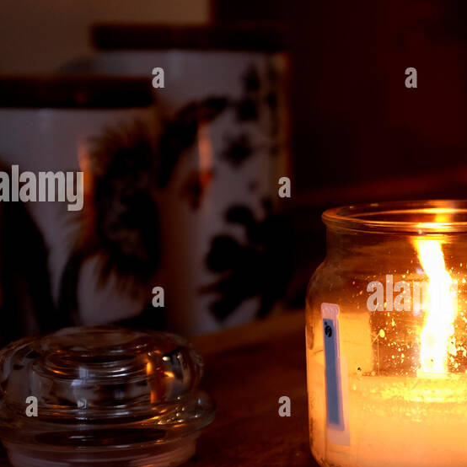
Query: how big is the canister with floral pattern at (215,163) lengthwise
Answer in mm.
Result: 143 millimetres.
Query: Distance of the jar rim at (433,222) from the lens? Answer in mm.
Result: 554 millimetres.
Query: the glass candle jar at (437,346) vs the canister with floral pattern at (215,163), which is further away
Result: The canister with floral pattern.
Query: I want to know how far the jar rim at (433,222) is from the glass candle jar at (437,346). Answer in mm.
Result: 51 millimetres.
